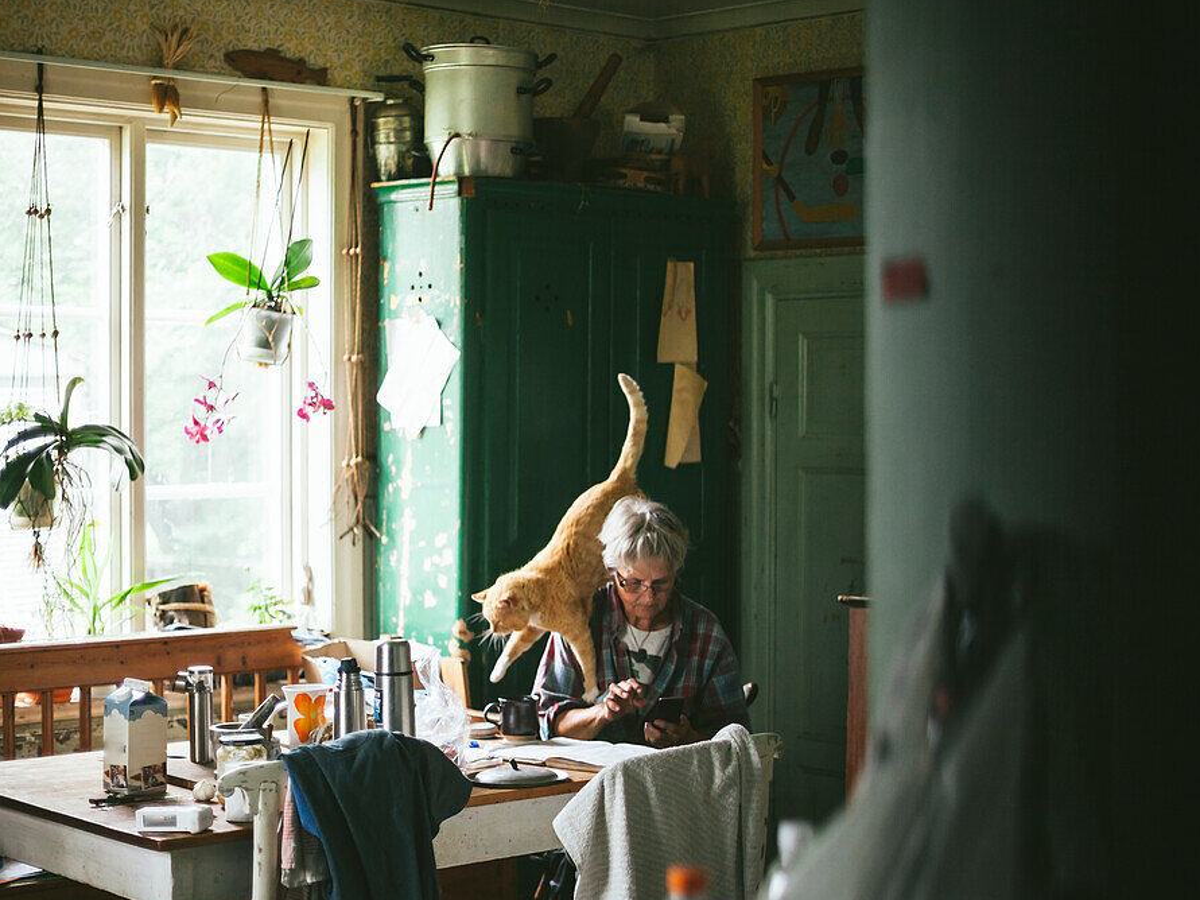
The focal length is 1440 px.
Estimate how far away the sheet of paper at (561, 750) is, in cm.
307.2
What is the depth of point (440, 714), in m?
2.98
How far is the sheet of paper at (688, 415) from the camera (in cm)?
460.9
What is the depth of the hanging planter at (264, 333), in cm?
411.3
